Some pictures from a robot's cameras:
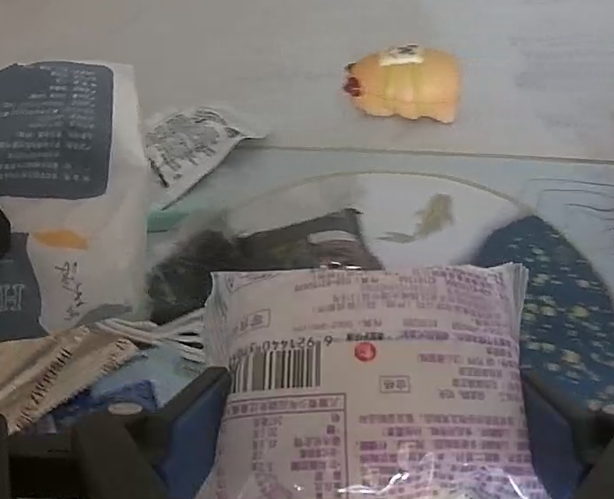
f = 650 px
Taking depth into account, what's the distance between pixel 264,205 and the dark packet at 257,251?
About 6.3 centimeters
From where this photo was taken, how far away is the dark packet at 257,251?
About 32.6 centimeters
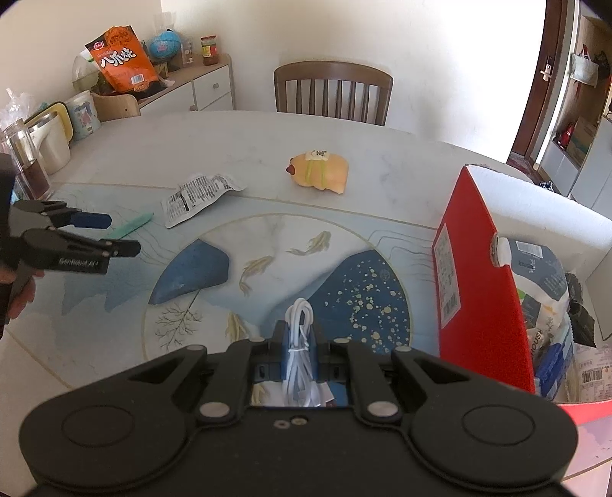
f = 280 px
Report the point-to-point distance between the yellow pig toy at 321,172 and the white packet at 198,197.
About 15.2 centimeters
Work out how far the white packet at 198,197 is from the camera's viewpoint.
About 32.9 centimeters
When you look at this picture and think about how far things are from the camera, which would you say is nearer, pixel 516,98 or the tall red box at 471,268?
The tall red box at 471,268
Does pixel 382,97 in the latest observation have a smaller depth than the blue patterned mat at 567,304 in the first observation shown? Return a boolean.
False
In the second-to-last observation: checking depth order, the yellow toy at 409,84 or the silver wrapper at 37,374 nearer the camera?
The silver wrapper
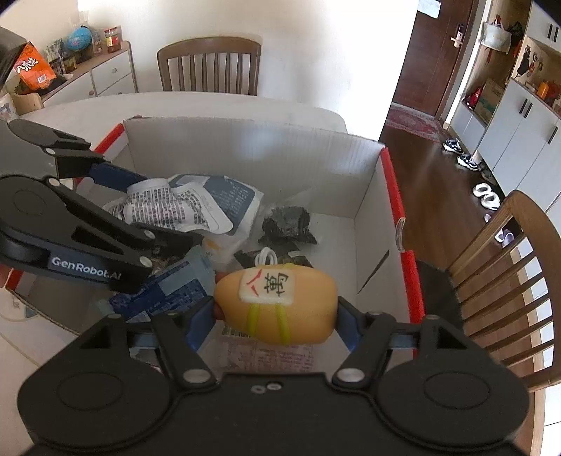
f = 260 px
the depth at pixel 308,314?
About 11.6 centimeters
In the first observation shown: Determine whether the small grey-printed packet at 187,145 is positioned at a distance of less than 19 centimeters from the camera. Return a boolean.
False
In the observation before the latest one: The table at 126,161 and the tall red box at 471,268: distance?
About 55.0 centimeters
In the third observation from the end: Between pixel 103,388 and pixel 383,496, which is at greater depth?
Pixel 103,388
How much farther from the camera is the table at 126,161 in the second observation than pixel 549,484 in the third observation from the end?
32.7 centimeters
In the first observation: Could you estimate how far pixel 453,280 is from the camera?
About 14.3 centimeters
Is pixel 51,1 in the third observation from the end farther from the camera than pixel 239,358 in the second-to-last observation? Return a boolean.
True
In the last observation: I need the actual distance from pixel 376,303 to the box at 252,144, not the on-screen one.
About 18.1 centimeters
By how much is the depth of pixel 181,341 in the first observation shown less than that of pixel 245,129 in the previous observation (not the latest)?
18.1 centimeters
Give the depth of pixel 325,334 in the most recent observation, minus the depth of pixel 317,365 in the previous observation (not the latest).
2.2 centimeters
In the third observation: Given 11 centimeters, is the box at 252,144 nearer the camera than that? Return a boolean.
False
